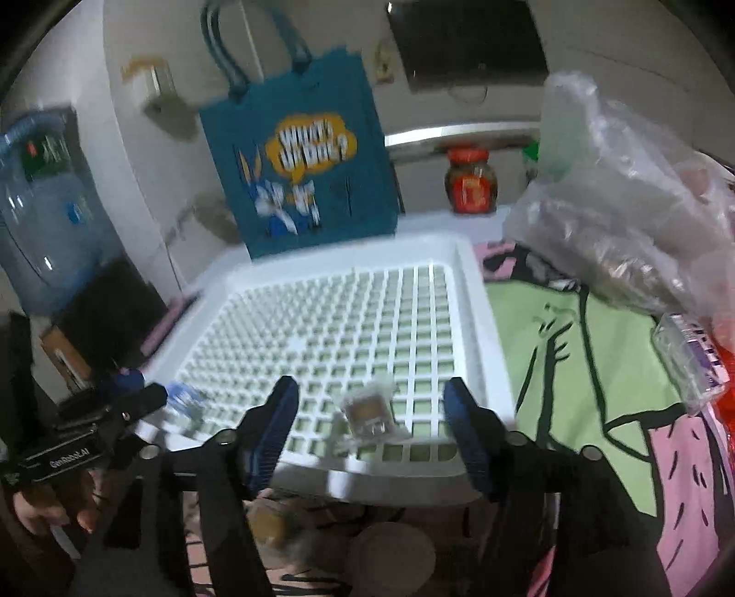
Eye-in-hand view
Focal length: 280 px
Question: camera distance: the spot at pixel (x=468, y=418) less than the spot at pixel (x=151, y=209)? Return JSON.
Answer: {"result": true}

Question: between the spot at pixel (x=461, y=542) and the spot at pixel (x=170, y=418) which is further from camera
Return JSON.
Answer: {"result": "spot at pixel (x=170, y=418)"}

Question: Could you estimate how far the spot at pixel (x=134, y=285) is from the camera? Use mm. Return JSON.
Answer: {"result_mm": 436}

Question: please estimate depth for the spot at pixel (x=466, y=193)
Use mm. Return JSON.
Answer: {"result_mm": 379}

